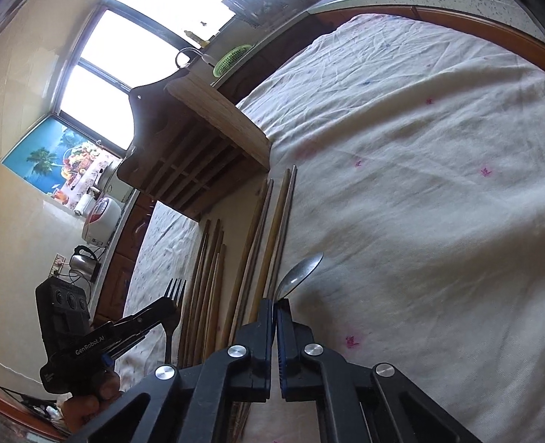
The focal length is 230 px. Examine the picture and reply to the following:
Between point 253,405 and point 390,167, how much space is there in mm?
174

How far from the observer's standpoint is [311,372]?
0.068 m

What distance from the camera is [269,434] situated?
9.1 centimetres

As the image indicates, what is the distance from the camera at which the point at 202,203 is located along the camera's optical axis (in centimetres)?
28.8

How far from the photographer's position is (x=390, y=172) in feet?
0.430

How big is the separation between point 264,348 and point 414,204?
0.103 meters

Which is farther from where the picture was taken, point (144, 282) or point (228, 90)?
point (228, 90)

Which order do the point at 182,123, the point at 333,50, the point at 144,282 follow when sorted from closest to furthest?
1. the point at 182,123
2. the point at 333,50
3. the point at 144,282

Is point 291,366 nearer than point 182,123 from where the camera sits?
Yes

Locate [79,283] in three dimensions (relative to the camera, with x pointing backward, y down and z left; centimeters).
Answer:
(-107.8, 35.7, 124.1)

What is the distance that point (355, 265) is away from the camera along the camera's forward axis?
11.9cm

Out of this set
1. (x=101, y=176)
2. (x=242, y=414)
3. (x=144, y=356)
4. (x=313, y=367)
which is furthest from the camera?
(x=101, y=176)

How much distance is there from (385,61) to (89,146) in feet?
8.665

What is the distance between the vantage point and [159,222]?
500 millimetres

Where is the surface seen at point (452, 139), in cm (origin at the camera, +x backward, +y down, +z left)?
(-10.5, -5.4, -11.0)

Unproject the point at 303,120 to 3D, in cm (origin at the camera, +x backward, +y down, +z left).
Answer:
(-24.4, -11.4, -3.4)

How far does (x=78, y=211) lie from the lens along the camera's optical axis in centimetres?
135.9

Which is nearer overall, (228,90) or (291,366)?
(291,366)

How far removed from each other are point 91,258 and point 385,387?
165.9cm

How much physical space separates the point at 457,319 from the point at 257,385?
0.083m

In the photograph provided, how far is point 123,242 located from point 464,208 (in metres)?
1.360

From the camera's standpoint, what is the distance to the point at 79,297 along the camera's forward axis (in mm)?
200

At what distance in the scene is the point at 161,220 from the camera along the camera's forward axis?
1.625 ft
